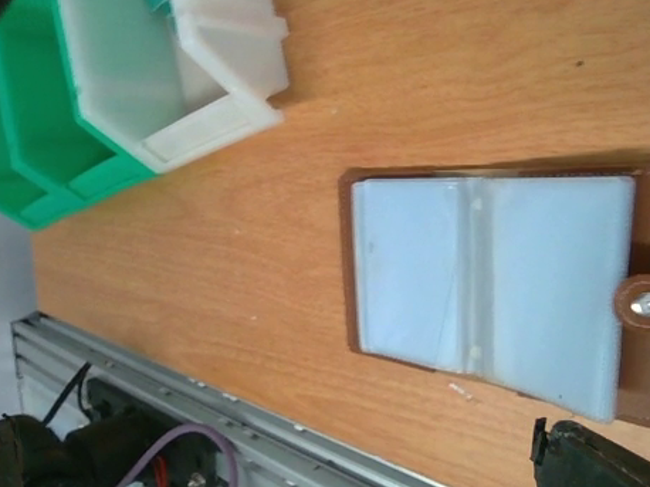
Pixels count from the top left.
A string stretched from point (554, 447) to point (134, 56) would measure 0.361 meters.
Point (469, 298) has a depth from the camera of 0.271 meters.
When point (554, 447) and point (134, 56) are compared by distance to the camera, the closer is point (554, 447).
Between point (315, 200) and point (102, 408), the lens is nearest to point (315, 200).
